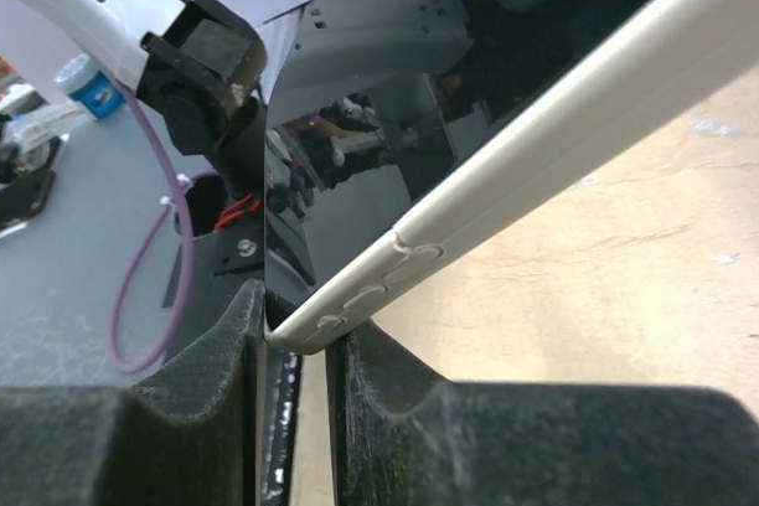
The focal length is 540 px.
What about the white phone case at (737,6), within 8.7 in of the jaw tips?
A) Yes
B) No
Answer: A
